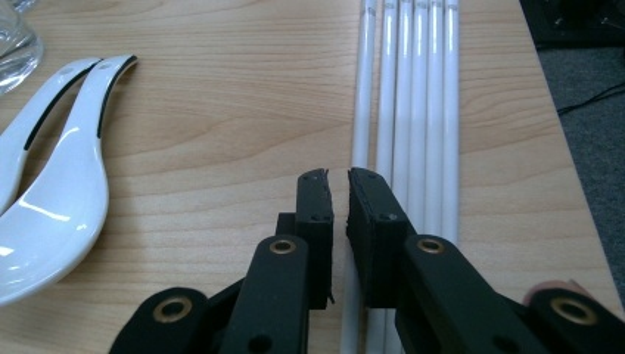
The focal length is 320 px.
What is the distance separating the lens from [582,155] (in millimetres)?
887

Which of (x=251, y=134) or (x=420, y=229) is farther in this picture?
(x=251, y=134)

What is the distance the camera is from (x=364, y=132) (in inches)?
5.47

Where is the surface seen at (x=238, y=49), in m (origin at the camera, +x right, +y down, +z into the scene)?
(-0.041, -0.071, 0.177)

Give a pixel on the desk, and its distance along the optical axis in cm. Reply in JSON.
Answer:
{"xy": [238, 103], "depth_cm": 15.6}

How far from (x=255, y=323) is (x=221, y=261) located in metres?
0.07

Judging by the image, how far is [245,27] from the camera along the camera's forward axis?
0.613 feet

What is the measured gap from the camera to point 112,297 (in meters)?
0.11

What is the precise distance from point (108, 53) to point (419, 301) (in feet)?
0.69

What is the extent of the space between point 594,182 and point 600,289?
3.276ft

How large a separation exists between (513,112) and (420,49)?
0.171 ft

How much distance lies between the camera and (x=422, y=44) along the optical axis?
0.520ft

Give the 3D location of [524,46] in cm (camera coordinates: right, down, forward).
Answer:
(10.7, -6.5, 15.9)

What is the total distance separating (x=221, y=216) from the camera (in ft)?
0.41

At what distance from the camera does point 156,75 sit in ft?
0.56

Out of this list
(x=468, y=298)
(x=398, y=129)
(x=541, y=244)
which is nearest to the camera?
(x=468, y=298)

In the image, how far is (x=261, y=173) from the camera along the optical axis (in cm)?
13.4

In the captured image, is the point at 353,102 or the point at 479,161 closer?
the point at 479,161
